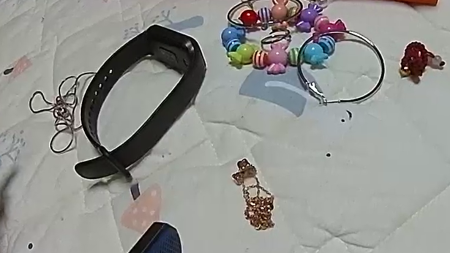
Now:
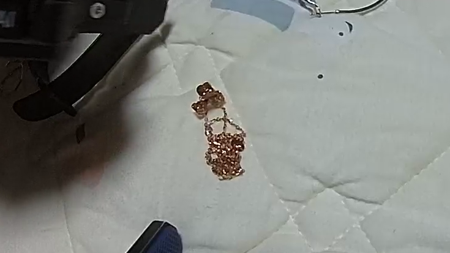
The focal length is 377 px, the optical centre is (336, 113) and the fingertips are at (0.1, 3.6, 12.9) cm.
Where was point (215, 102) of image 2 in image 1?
[249, 173]
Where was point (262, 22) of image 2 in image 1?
[282, 109]
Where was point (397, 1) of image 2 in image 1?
[385, 91]
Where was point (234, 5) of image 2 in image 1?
[258, 93]
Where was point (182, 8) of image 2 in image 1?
[216, 93]
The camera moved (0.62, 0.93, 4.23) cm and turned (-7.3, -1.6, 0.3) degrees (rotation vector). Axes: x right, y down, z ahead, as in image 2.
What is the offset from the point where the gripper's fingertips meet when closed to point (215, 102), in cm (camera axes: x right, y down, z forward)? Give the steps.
In image 1: (249, 173)
Lens distortion: small
With the camera's turn undone = (249, 173) rotated by (7.3, 1.6, -0.3) degrees = (261, 125)
Disparity in x = 261 − 215 = 46 px
Pixels from centre = 261 − 336 = -75 px
Depth = (focal length × move right − pixels from centre × move ahead) / disparity = (377 × 0.62 − (-75) × 4.23) / 46 = (233.74 − (-317.25)) / 46 = 550.99 / 46 = 12.0 cm
Right of the camera ≈ -4.0 cm
Down from the camera ≈ -0.4 cm
From the fingertips = (right, down, depth) − fingertips = (-4.0, -0.4, 12.0) − (0.1, 3.6, 12.9) = (-4.1, -4.0, -0.9) cm
Between the fingers? no
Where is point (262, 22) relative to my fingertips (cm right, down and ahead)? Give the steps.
In image 1: (282, 109)
Lens distortion: too large to triangulate
Depth ≈ 13.7 cm
Right of the camera = (x − centre x) × depth / focal length = (262 − 336) × 13.7 / 377 = -2.7 cm
Down from the camera = (y − centre y) × depth / focal length = (22 − 113) × 13.7 / 377 = -3.3 cm
From the fingertips = (right, down, depth) − fingertips = (-2.7, -3.3, 13.7) − (0.1, 3.6, 12.9) = (-2.8, -6.9, 0.8) cm
Between the fingers? no
